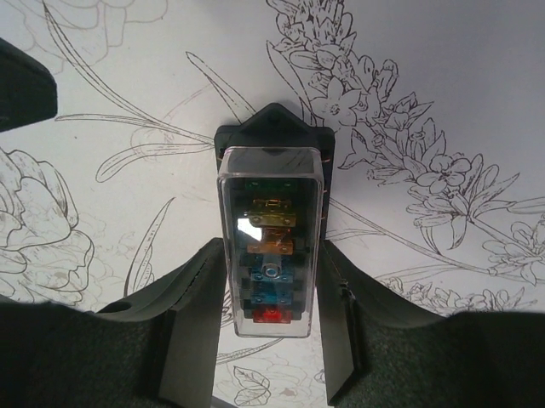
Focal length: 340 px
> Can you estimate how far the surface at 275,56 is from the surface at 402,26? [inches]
Approximately 1.9 in.
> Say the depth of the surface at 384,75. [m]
Approximately 0.133 m.
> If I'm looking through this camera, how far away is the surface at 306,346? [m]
Approximately 0.078 m.
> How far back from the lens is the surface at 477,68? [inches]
Approximately 5.1 in.
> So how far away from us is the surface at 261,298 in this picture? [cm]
Approximately 15.0 cm.
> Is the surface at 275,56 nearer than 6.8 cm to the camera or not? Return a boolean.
False
